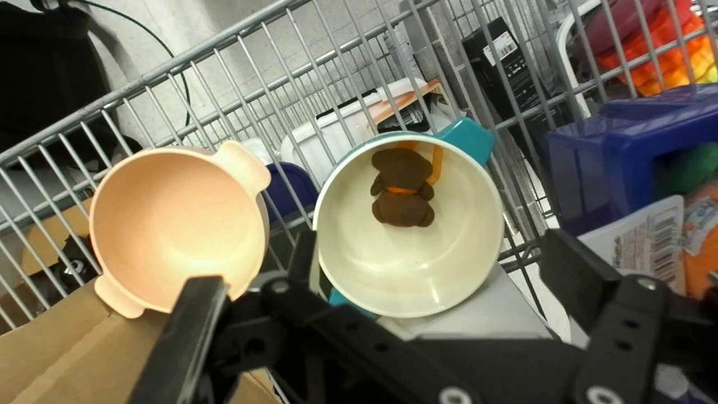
Q: To grasp the bear plushie at (402, 209), what opening width is needed? Answer in millimeters. Number only.
A: 44
Q: depth of the cardboard box at (73, 355)
Answer in millimeters. Number only.
A: 257
Q: For this image, determine the depth of the bear plushie at (402, 209). Answer in millimeters. Number only.
A: 295
